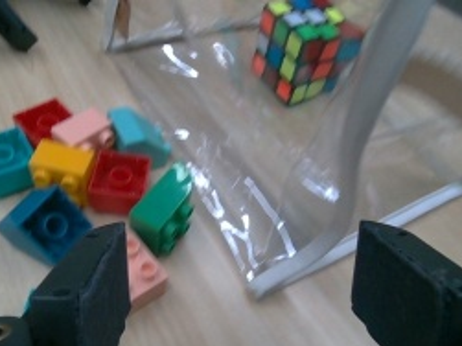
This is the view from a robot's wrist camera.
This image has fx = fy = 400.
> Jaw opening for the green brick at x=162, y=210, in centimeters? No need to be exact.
4
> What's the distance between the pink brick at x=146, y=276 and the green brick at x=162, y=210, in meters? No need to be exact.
0.04
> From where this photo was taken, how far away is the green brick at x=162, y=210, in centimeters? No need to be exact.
21
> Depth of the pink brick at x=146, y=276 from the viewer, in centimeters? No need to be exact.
20
